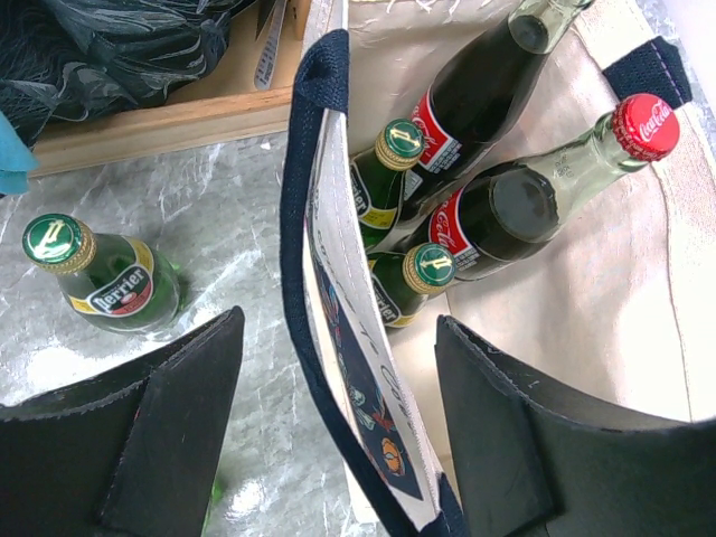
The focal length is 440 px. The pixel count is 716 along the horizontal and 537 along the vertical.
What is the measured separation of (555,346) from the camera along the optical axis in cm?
31.1

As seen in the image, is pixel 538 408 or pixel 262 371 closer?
pixel 538 408

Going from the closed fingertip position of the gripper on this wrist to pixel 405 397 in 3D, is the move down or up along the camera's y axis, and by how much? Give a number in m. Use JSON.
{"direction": "down", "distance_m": 0.027}

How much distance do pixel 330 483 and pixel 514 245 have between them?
0.266 m

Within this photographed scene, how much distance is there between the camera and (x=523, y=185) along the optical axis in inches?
9.28

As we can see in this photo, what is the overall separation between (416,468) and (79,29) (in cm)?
26.7

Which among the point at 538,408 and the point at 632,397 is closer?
the point at 538,408

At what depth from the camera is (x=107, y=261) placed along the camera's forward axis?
240 millimetres

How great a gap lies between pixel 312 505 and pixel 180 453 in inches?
12.62

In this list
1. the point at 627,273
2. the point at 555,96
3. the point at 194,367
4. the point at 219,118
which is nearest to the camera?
the point at 194,367

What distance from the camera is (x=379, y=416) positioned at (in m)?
0.180

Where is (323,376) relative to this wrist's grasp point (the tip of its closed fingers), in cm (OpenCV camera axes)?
(-1.4, 4.6, 11.8)

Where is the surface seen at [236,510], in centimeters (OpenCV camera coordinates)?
(-10.0, 19.9, 36.2)

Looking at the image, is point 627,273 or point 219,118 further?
point 219,118

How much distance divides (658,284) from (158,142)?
395 mm

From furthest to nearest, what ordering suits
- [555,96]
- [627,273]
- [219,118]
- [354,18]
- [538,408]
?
[219,118] > [555,96] > [627,273] > [354,18] > [538,408]

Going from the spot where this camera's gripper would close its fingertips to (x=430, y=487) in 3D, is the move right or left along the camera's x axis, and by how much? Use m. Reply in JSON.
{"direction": "right", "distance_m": 0.033}

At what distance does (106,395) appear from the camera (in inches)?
3.05

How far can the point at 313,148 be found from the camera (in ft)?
0.637

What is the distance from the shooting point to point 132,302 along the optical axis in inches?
10.82

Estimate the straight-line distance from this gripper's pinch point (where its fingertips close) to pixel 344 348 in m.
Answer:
0.049

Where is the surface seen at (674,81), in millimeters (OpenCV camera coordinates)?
(154, -93, 211)

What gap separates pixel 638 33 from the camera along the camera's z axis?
0.217 m

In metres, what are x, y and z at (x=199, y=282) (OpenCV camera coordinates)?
(-0.141, 0.010, 0.393)

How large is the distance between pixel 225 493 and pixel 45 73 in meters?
0.326

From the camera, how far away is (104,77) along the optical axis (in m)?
0.301

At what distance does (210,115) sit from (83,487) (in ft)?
1.200
